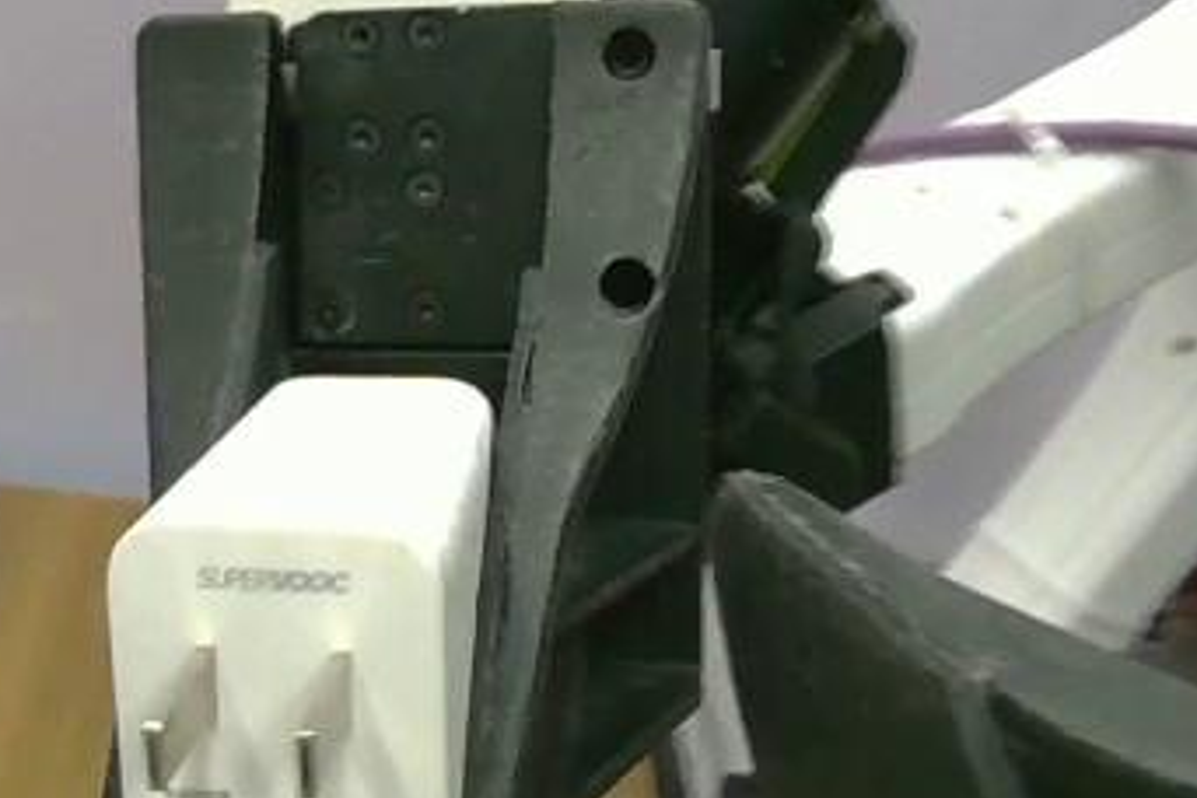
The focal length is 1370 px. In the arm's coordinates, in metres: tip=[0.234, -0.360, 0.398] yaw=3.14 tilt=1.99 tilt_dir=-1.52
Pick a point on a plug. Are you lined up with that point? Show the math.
Plug: pixel (306, 715)
Spot straight below the gripper: (348, 497)
Error right in the picture ≈ -0.002 m
Error up in the picture ≈ -0.026 m
Picture right, in the arm's axes = (cos(yaw), sin(yaw)) = (cos(3.14), sin(3.14)) = (-1.000, 0.002)
Picture up, in the arm's axes = (-sin(yaw), cos(yaw)) = (-0.002, -1.000)
Move = error right × picture right + error up × picture up = -0.002 × (-1.000, 0.002) + (-0.026) × (-0.002, -1.000) = (0.002, 0.026) m
New position = tip + move = (0.234, -0.360) + (0.002, 0.026) = (0.236, -0.334) m
Distance to move = √(0.002² + 0.026²) = 0.026 m
Lined up (within 0.02 m)? 0.026 ≥ 0.02, so no
